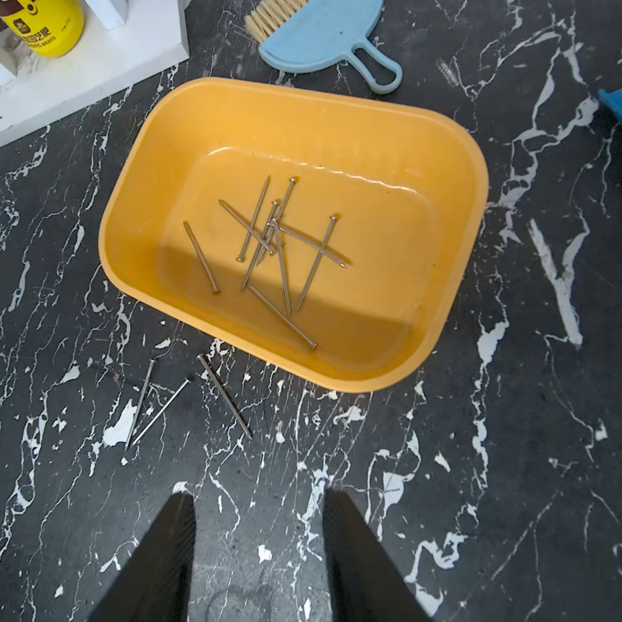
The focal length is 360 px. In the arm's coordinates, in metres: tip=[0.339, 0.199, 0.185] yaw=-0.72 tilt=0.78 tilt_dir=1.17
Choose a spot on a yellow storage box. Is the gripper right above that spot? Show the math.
Yellow storage box: pixel (416, 146)
Spot straight below the gripper: (335, 449)
Offset right in the picture: about 0.068 m
Offset up in the picture: about 0.179 m
Picture right, in the arm's axes = (cos(yaw), sin(yaw)) = (cos(-0.72), sin(-0.72)) = (0.752, -0.659)
Picture up, in the arm's axes = (-sin(yaw), cos(yaw)) = (0.659, 0.752)
Move = offset right * picture right + offset up * picture up = 0.068 * (0.752, -0.659) + 0.179 * (0.659, 0.752) = (0.169, 0.090) m
New position = tip + move = (0.339, 0.199) + (0.169, 0.090) = (0.508, 0.289) m
Length of the move = sqrt(0.169^2 + 0.090^2) = 0.191 m
Lined up (within 0.02 m)? 0.191 >= 0.02, so no
